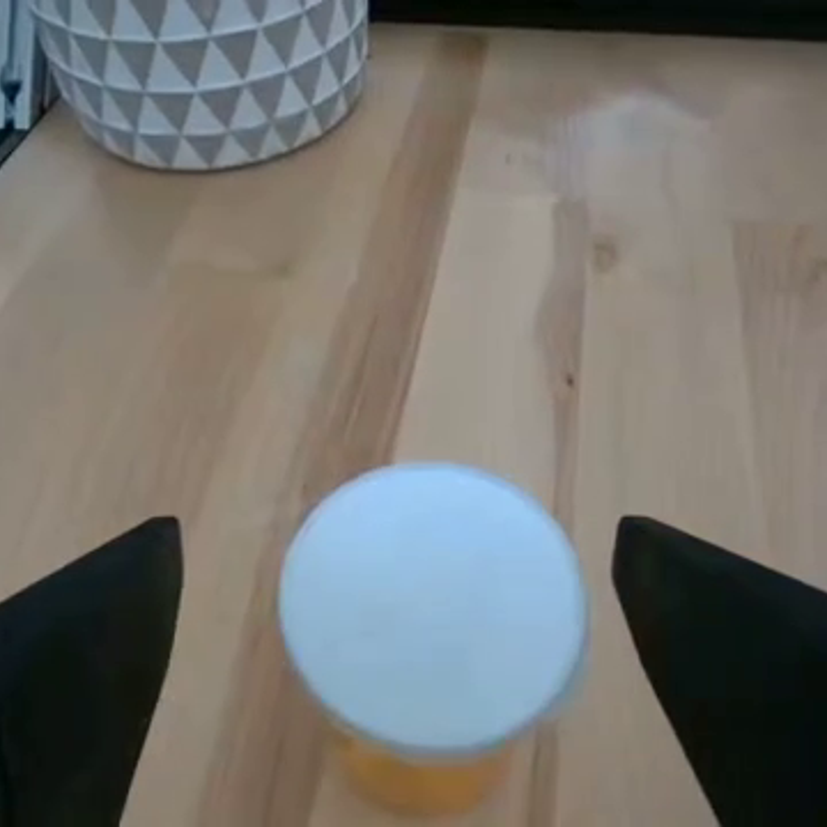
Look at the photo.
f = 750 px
### the white cap, width
No need to be exact.
Approximately 4 centimeters

### How distant is the white cap seen at (430, 577) from the white patterned pot seen at (207, 83)? No need to be exact.
Approximately 21 centimeters

